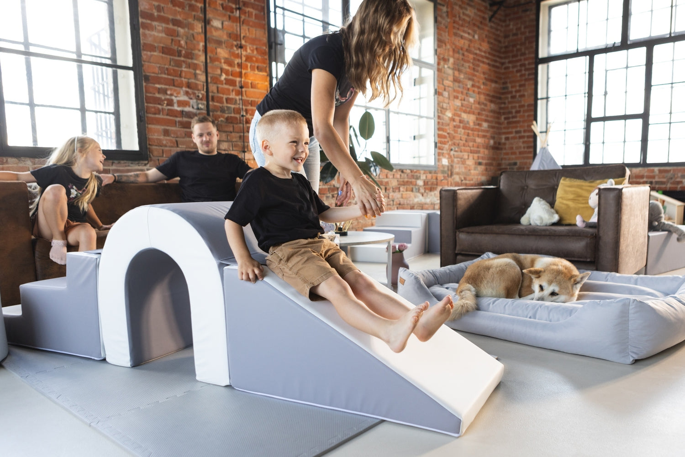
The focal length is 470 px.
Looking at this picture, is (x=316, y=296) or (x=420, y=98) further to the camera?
(x=420, y=98)

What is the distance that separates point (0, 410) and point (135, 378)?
0.43 meters

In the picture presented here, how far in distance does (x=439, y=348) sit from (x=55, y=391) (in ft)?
4.62

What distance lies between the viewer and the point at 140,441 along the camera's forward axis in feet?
4.53

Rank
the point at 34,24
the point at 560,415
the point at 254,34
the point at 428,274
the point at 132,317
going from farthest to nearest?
the point at 254,34, the point at 34,24, the point at 428,274, the point at 132,317, the point at 560,415

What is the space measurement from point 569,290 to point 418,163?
177 inches

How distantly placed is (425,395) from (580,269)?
2330 millimetres

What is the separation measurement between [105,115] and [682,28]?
296 inches

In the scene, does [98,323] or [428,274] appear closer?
[98,323]

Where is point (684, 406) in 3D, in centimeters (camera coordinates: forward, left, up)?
(157, -114, -59)

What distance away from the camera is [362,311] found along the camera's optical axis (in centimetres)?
144

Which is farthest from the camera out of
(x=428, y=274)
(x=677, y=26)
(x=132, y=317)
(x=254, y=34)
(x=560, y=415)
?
(x=677, y=26)

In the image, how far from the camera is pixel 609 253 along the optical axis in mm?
3113

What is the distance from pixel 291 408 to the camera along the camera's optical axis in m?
1.57

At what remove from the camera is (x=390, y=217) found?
5488 millimetres

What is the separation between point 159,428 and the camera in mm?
1459

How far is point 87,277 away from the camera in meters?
2.03

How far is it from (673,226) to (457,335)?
3.17 metres

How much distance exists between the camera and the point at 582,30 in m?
7.39

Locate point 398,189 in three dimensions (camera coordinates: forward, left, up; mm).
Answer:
(6293, -744, 522)

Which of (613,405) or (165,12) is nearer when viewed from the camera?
(613,405)

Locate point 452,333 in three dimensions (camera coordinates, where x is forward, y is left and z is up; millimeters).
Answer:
(1777, -413, -393)

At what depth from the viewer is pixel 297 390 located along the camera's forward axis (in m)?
1.60
